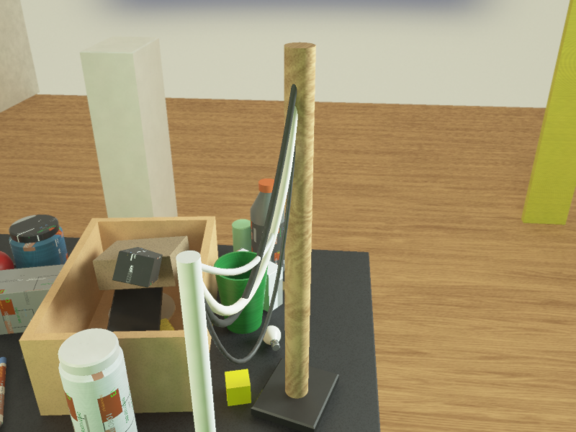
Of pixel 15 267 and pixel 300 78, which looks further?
pixel 15 267

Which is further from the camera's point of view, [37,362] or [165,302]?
[165,302]

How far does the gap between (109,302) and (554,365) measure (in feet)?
6.034

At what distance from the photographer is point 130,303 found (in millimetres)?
817

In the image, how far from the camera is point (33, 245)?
904mm

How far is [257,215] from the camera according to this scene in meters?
0.915

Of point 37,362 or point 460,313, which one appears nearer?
point 37,362

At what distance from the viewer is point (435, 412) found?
1.903 m

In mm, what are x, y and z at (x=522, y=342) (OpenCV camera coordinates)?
(946, 510, 2226)

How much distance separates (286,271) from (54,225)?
19.73 inches

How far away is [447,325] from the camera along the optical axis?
7.604 feet

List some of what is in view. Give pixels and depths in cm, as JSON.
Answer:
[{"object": "bulb", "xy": [273, 337], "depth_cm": 78.9}, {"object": "cylinder", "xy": [241, 235], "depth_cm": 97.1}, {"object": "jar", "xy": [96, 382], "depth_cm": 56.7}]

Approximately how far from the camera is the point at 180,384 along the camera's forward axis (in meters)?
0.673

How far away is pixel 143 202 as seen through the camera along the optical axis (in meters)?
2.129

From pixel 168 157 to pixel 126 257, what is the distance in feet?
5.471

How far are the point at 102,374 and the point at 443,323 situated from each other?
197.6 cm

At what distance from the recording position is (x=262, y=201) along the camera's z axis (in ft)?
2.992

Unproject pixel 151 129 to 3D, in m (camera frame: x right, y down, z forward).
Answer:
(-0.516, -0.325, 2.085)
